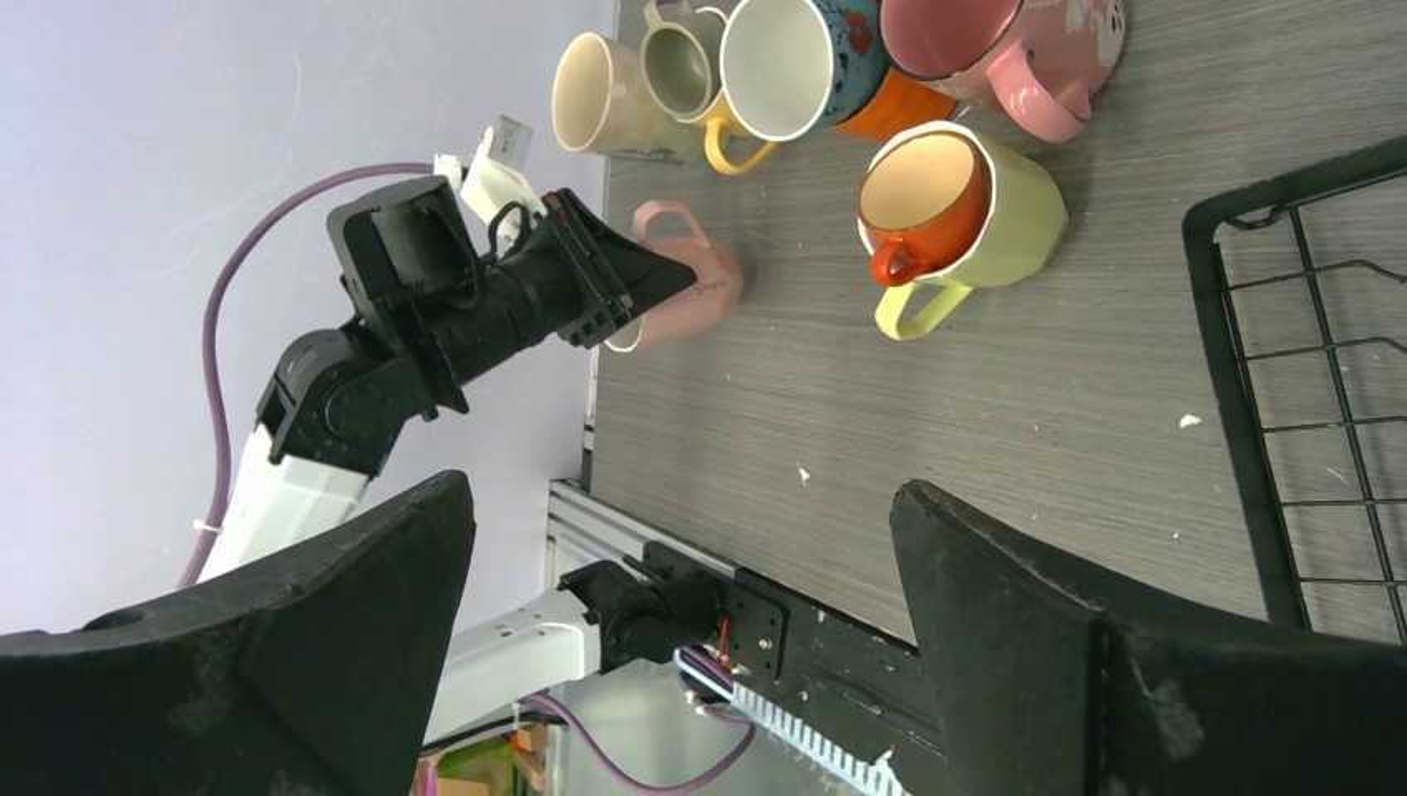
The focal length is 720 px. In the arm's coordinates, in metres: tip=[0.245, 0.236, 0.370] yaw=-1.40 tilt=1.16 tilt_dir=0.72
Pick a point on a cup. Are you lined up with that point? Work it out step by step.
Cup: at (1009, 252)
Going straight down, the gripper lands at: (1204, 452)
Gap right in the picture ≈ -0.067 m
Gap up in the picture ≈ 0.108 m
Picture right, in the arm's axes = (cos(yaw), sin(yaw)) = (cos(-1.40), sin(-1.40)) = (0.170, -0.985)
Picture up, in the arm's axes = (-sin(yaw), cos(yaw)) = (0.985, 0.170)
Move = gap right · picture right + gap up · picture up = -0.067 · (0.170, -0.985) + 0.108 · (0.985, 0.170) = (0.095, 0.084) m
Target = tip + move = (0.245, 0.236) + (0.095, 0.084) = (0.340, 0.320) m
Length of the move = √(0.095² + 0.084²) = 0.127 m
Lined up (within 0.02 m)? 0.127 ≥ 0.02, so no
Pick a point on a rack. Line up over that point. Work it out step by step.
Rack: at (1296, 272)
Going straight down, the gripper lands at: (1204, 452)
Gap right in the picture ≈ 0.043 m
Gap up in the picture ≈ 0.087 m
Picture right, in the arm's axes = (cos(yaw), sin(yaw)) = (cos(-1.40), sin(-1.40)) = (0.170, -0.985)
Picture up, in the arm's axes = (-sin(yaw), cos(yaw)) = (0.985, 0.170)
Move = gap right · picture right + gap up · picture up = 0.043 · (0.170, -0.985) + 0.087 · (0.985, 0.170) = (0.093, -0.028) m
Target = tip + move = (0.245, 0.236) + (0.093, -0.028) = (0.338, 0.208) m
Length of the move = √(0.093² + (-0.028)²) = 0.097 m
Lined up before the move (within 0.02 m)? 0.097 ≥ 0.02, so no
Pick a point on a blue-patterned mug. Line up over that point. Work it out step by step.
Blue-patterned mug: at (803, 62)
Going straight down, the gripper lands at: (1204, 452)
Gap right in the picture ≈ -0.150 m
Gap up in the picture ≈ 0.222 m
Picture right, in the arm's axes = (cos(yaw), sin(yaw)) = (cos(-1.40), sin(-1.40)) = (0.170, -0.985)
Picture up, in the arm's axes = (-sin(yaw), cos(yaw)) = (0.985, 0.170)
Move = gap right · picture right + gap up · picture up = -0.150 · (0.170, -0.985) + 0.222 · (0.985, 0.170) = (0.193, 0.185) m
Target = tip + move = (0.245, 0.236) + (0.193, 0.185) = (0.438, 0.421) m
Length of the move = √(0.193² + 0.185²) = 0.267 m
Lined up before the move (within 0.02 m)? 0.267 ≥ 0.02, so no
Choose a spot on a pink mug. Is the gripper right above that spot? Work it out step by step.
Pink mug: at (1012, 53)
Going straight down, the gripper lands at: (1204, 452)
Gap right in the picture ≈ -0.042 m
Gap up in the picture ≈ 0.192 m
Picture right, in the arm's axes = (cos(yaw), sin(yaw)) = (cos(-1.40), sin(-1.40)) = (0.170, -0.985)
Picture up, in the arm's axes = (-sin(yaw), cos(yaw)) = (0.985, 0.170)
Move = gap right · picture right + gap up · picture up = -0.042 · (0.170, -0.985) + 0.192 · (0.985, 0.170) = (0.182, 0.074) m
Target = tip + move = (0.245, 0.236) + (0.182, 0.074) = (0.427, 0.310) m
Length of the move = √(0.182² + 0.074²) = 0.196 m
Lined up (within 0.02 m)? 0.196 ≥ 0.02, so no
